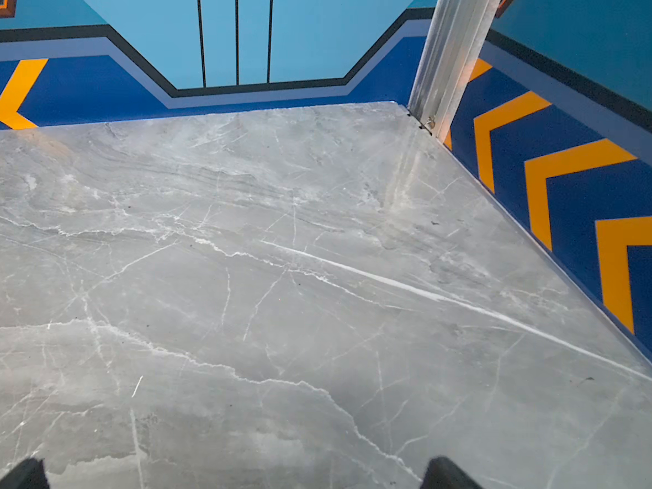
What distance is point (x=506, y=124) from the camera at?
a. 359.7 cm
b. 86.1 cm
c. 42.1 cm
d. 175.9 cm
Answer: c
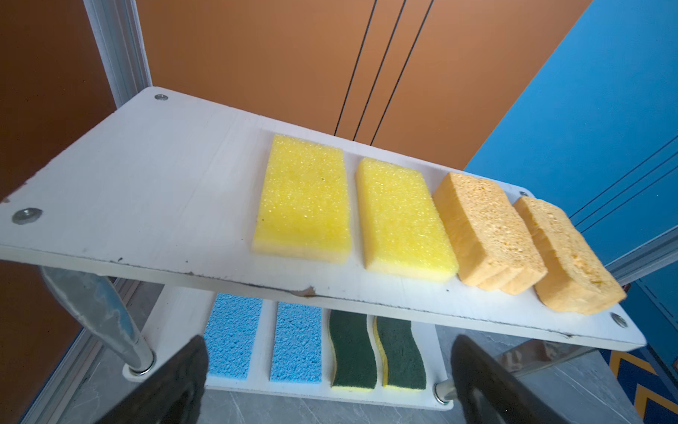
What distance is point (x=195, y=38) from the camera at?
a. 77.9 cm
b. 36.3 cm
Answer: b
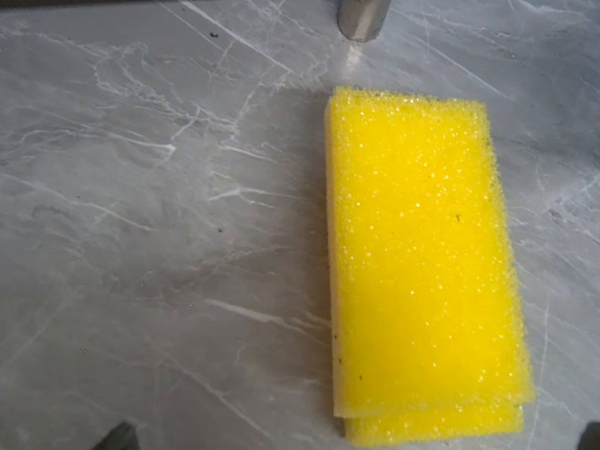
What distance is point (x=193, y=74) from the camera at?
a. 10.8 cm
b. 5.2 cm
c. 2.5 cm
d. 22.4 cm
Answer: d
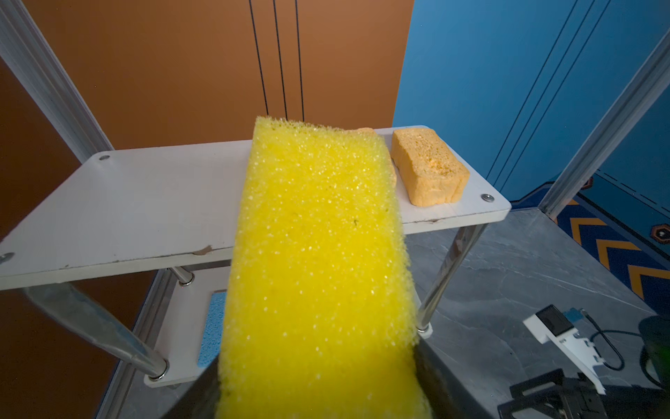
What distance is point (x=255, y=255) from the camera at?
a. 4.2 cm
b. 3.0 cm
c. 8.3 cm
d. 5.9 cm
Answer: c
